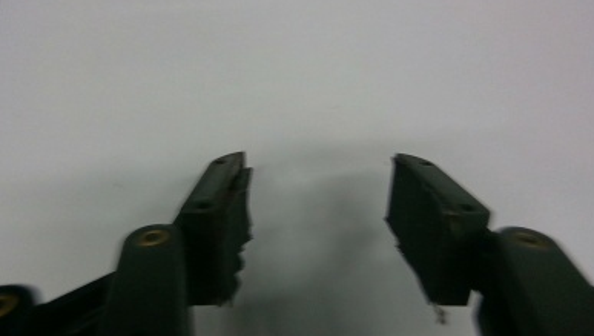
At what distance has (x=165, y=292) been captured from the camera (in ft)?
0.18

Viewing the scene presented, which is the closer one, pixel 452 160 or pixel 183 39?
pixel 452 160

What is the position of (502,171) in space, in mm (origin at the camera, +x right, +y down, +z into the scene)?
(88, 1, 144)

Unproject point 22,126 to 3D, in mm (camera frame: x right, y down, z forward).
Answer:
(-126, -19, 148)

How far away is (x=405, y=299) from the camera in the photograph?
0.380 feet

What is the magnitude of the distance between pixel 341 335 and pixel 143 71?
0.15m

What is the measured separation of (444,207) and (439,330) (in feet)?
0.16

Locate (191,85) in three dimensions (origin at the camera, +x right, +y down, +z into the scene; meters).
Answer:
(-0.052, -0.041, 0.163)

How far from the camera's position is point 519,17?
0.637ft

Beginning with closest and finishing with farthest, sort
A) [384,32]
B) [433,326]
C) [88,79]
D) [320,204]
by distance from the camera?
[433,326]
[320,204]
[88,79]
[384,32]

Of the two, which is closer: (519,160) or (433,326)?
(433,326)

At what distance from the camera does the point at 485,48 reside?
0.594ft

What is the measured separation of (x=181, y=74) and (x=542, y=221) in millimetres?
173

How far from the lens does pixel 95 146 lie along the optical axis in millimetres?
144

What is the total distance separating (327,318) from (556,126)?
0.450 feet

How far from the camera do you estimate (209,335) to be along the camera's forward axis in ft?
0.35

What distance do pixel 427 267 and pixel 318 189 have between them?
6.4 centimetres

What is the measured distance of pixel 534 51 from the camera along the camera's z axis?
18.0 centimetres

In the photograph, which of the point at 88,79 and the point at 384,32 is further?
the point at 384,32

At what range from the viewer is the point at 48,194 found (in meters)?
0.13

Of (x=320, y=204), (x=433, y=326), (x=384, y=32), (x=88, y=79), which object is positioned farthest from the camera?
(x=384, y=32)

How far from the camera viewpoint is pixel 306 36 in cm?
18.2

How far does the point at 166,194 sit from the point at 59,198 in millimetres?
43
